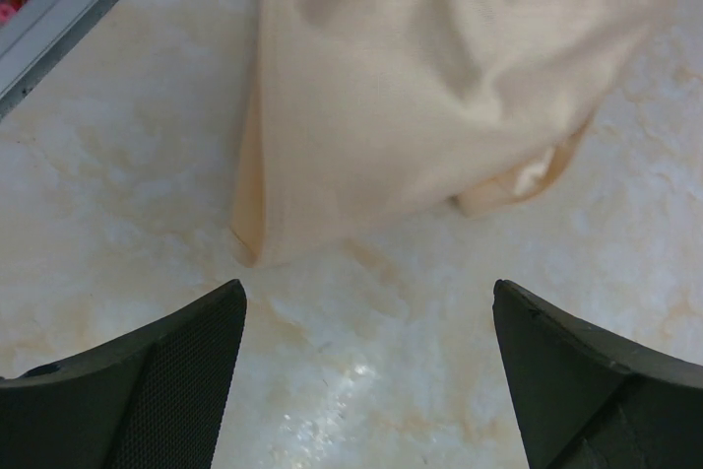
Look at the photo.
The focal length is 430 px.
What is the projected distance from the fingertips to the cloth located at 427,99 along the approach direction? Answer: 10.3 centimeters ahead.
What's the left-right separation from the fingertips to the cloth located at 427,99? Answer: Probably 2.8 centimeters to the right.
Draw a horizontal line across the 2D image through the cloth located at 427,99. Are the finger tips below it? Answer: Yes.
